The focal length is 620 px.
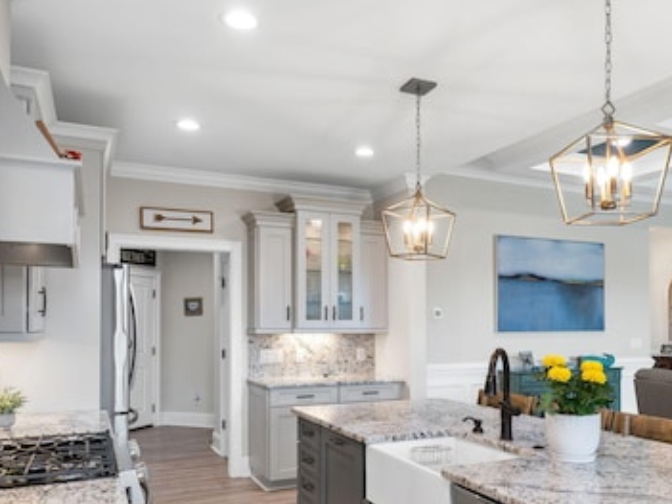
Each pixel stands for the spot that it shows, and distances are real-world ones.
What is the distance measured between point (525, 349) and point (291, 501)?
2.76 metres

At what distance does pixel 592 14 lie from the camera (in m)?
2.70

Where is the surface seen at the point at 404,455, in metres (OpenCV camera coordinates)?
(0.31, 0.90, 2.65)

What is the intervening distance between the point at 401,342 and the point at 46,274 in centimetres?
298

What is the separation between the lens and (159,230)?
18.0 feet

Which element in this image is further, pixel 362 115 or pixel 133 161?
pixel 133 161

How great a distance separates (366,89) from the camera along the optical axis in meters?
3.63

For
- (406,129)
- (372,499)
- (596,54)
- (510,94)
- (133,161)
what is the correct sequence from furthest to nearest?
(133,161), (406,129), (510,94), (596,54), (372,499)

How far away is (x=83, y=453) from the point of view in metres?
2.50

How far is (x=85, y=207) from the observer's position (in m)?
3.88

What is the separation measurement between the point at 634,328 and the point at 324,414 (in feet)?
15.7

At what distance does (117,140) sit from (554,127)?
3164 millimetres

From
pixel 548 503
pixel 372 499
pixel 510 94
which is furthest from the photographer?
pixel 510 94

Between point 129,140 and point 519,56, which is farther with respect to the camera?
point 129,140

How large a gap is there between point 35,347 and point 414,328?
2.99 metres

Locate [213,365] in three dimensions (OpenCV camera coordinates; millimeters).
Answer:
(-1586, 1504, 8214)

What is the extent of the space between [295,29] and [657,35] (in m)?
1.65

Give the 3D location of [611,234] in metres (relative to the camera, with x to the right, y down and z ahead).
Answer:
(3.02, -0.18, 6.59)

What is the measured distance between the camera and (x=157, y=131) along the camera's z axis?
14.8 ft

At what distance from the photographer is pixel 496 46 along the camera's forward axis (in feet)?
9.96

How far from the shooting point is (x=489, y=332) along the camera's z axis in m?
5.89

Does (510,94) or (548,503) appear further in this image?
(510,94)

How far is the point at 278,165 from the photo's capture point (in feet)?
17.6
